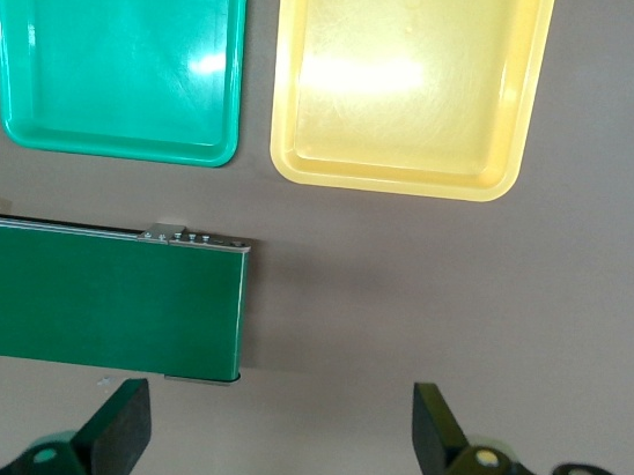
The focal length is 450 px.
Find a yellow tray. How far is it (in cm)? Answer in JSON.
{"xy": [411, 50], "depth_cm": 46.9}
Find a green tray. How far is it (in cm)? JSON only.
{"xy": [120, 44], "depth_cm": 47.4}
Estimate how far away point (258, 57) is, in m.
0.47
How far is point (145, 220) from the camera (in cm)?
52.2
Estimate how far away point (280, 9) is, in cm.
44.1
